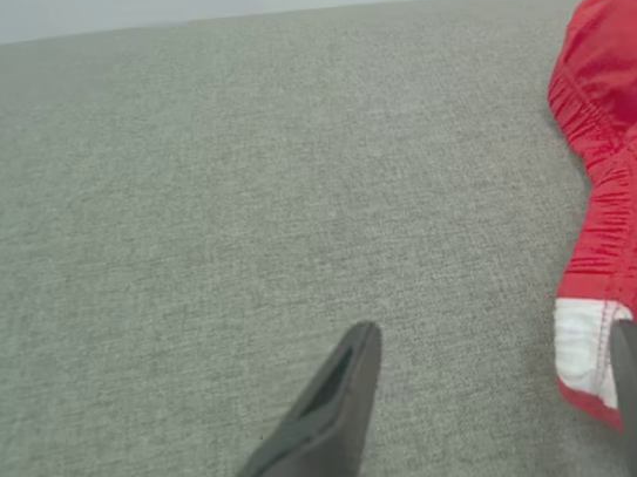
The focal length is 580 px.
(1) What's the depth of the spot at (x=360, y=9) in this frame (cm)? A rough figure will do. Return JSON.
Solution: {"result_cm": 36}
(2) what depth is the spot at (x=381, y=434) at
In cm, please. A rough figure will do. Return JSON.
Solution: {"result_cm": 14}
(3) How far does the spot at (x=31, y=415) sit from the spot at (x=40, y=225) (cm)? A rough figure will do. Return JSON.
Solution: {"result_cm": 8}
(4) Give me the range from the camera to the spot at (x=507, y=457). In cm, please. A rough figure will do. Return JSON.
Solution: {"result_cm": 13}
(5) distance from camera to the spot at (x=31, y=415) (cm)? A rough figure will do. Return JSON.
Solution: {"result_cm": 17}
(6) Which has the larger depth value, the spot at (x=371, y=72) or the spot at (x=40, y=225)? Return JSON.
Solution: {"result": "spot at (x=371, y=72)"}
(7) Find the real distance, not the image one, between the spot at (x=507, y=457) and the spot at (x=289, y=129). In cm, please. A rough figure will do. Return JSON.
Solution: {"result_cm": 17}
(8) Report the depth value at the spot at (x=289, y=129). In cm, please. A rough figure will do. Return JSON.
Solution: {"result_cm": 25}
